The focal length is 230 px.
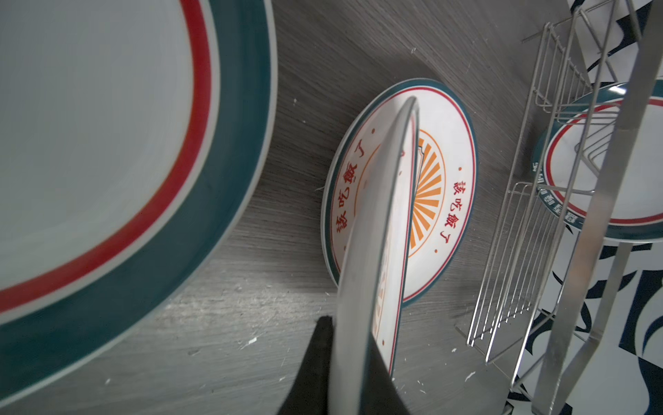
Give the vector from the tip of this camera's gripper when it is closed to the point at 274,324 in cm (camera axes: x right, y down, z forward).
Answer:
(-4.8, 3.5, 7.5)

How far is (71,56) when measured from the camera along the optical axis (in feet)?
0.241

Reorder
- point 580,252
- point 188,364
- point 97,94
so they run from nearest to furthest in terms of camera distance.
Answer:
point 97,94 → point 188,364 → point 580,252

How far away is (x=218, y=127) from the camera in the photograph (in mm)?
91

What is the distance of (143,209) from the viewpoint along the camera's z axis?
87mm

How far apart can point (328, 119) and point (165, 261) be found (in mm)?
118

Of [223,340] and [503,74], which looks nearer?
[223,340]

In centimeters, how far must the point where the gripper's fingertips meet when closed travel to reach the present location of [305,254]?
8.3

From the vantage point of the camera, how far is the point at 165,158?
88mm

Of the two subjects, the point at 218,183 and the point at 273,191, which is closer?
the point at 218,183

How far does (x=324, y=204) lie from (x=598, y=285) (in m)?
0.752

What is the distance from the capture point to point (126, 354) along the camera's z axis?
0.124 meters

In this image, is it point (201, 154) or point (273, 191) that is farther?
point (273, 191)

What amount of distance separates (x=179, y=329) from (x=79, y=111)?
11.5 cm

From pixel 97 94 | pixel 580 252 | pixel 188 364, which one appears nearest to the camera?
pixel 97 94

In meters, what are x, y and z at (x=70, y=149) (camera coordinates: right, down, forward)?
(-0.090, -0.015, 0.078)

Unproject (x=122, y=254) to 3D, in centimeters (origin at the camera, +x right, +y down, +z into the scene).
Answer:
(-7.9, 1.9, 8.4)

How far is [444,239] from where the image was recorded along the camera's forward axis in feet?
0.778

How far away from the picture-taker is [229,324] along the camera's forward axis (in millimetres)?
151

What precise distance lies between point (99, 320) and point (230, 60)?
0.096 metres

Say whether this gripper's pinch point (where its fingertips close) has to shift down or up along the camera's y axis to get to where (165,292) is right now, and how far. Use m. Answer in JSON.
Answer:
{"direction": "up", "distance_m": 0.019}

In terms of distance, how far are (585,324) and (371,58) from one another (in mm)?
763

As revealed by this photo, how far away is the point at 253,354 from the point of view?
0.165m

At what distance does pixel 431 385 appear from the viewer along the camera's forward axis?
1.079 ft

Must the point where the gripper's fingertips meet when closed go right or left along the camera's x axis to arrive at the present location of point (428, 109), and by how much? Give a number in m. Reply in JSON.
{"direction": "right", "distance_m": 0.070}

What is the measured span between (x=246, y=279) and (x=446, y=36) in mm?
247

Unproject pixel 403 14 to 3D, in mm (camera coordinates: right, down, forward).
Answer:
(47, -130, 176)
